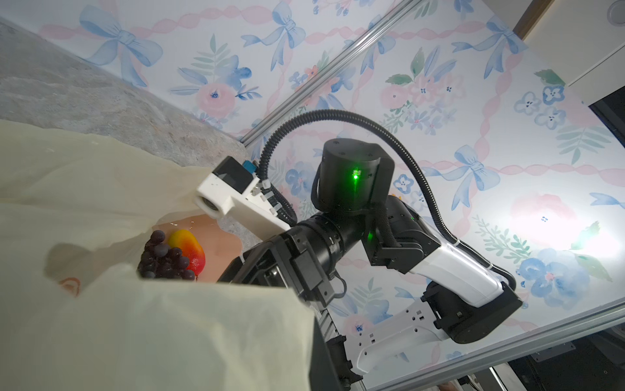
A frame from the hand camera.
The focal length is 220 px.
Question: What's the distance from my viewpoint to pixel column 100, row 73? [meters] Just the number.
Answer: 0.464

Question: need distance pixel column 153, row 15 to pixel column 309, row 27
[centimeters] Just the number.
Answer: 41.5

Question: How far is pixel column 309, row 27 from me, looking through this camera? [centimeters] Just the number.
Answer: 67.6

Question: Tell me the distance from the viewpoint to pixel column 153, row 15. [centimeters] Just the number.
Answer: 46.8

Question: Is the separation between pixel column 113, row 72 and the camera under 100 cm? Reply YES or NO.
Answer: YES

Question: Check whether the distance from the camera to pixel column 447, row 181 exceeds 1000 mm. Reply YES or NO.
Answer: NO

